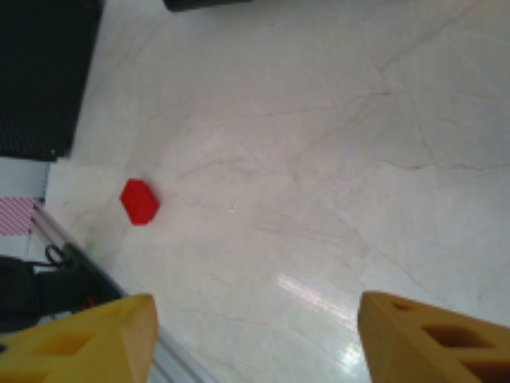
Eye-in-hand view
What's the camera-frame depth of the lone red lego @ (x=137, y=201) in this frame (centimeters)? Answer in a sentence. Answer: From where the picture was taken, the lone red lego @ (x=137, y=201) is about 36.0cm away.
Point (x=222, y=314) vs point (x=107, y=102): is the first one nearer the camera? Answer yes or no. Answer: Yes.
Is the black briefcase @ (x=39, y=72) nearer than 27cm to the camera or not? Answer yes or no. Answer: No.
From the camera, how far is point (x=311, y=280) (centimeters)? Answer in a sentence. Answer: Seen from the camera, point (x=311, y=280) lies at a depth of 23.7cm.
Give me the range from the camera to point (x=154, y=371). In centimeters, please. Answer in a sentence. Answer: The camera is separated from point (x=154, y=371) by 36.4cm.
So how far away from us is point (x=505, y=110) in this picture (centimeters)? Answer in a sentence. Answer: Relative to the camera, point (x=505, y=110) sits at a depth of 16.7cm.
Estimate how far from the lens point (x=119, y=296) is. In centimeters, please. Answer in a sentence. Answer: Point (x=119, y=296) is at a depth of 42.1cm.
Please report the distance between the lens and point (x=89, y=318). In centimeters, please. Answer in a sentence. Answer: In camera coordinates, point (x=89, y=318) has a depth of 7.4cm.
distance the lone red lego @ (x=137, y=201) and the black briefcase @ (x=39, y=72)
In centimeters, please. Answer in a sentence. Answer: From the lone red lego @ (x=137, y=201) to the black briefcase @ (x=39, y=72) it is 30.0cm.
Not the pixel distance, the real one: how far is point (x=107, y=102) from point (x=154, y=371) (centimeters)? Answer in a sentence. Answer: A string stretched from point (x=107, y=102) to point (x=154, y=371) would measure 38.0cm.
